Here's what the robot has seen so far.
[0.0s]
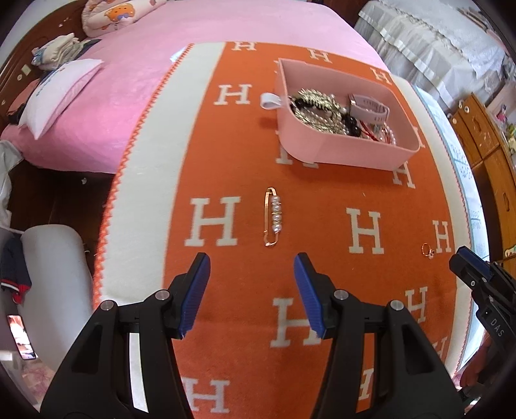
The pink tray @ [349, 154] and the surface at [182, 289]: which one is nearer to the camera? Of the pink tray @ [349, 154] and the surface at [182, 289], the shallower in depth is the surface at [182, 289].
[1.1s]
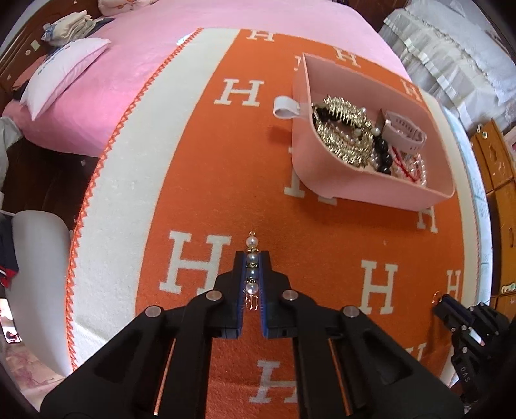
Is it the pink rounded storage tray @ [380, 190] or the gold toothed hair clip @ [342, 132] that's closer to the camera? The pink rounded storage tray @ [380, 190] and the gold toothed hair clip @ [342, 132] differ in depth, and the closer of them is the pink rounded storage tray.
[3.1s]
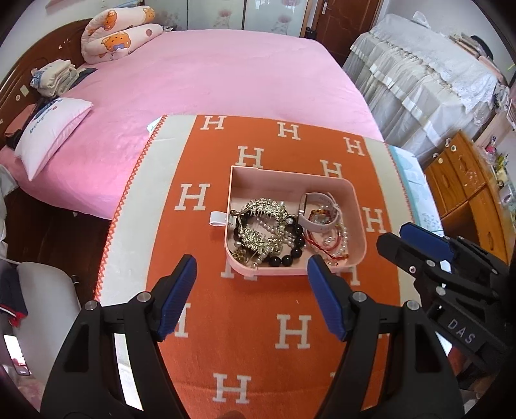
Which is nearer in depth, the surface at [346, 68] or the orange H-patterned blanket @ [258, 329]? Of the surface at [346, 68] and the orange H-patterned blanket @ [258, 329], nearest the camera position is the orange H-patterned blanket @ [258, 329].
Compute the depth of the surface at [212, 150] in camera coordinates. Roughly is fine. Along the camera's viewing axis, the surface at [212, 150] is 33 centimeters out.
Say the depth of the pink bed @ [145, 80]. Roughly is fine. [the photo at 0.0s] The distance from the camera to the pink bed @ [145, 80] is 44 centimeters.
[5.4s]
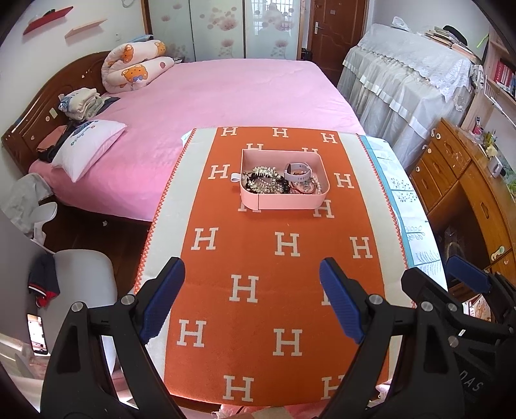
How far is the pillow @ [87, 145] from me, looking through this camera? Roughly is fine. From the viewpoint of this photo, the pillow @ [87, 145] is 63 centimeters away.
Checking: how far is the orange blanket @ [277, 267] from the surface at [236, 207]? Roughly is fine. The orange blanket @ [277, 267] and the surface at [236, 207] sit about 15 centimeters from each other.
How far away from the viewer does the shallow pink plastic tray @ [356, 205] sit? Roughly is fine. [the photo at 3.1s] The camera is separated from the shallow pink plastic tray @ [356, 205] by 25 centimeters.
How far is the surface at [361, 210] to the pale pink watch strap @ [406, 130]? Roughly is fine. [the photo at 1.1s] The real-world distance between the surface at [361, 210] and the pale pink watch strap @ [406, 130] is approximately 13 centimeters.
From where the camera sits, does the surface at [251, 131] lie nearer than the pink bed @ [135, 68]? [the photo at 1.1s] Yep.
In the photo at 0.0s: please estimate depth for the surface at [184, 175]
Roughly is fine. The distance from the camera to the surface at [184, 175] is 19 centimeters.
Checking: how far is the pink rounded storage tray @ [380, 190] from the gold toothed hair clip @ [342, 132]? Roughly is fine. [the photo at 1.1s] distance from the pink rounded storage tray @ [380, 190] to the gold toothed hair clip @ [342, 132] is roughly 7 centimeters
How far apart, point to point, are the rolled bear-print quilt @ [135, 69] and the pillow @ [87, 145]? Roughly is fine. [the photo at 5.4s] The rolled bear-print quilt @ [135, 69] and the pillow @ [87, 145] are 107 centimeters apart.
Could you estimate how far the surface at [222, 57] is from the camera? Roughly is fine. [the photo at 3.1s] Along the camera's viewing axis, the surface at [222, 57] is 84 centimeters out.
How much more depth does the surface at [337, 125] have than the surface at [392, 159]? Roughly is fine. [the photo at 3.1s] The front-to-back separation from the surface at [392, 159] back to the surface at [337, 125] is 23 centimeters.
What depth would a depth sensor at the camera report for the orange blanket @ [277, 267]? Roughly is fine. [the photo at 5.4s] The orange blanket @ [277, 267] has a depth from the camera of 32 centimeters.
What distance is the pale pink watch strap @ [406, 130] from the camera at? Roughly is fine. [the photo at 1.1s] The range from the camera to the pale pink watch strap @ [406, 130] is 17 centimeters.
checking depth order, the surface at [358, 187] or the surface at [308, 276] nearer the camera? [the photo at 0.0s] Depth-wise, of the surface at [358, 187] and the surface at [308, 276], the nearer is the surface at [308, 276].
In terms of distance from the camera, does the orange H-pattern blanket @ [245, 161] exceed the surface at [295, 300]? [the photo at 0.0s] Yep.
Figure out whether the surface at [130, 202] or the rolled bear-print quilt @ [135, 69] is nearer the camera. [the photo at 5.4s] Of the two, the rolled bear-print quilt @ [135, 69] and the surface at [130, 202], the one nearest the camera is the surface at [130, 202].
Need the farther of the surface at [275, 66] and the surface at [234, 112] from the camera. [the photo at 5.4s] When the surface at [275, 66] and the surface at [234, 112] are compared by camera distance, the farther is the surface at [275, 66].
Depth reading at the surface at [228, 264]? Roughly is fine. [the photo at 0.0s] The estimated depth of the surface at [228, 264] from the camera is 16 centimeters.
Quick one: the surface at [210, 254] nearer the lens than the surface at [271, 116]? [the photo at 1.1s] Yep.
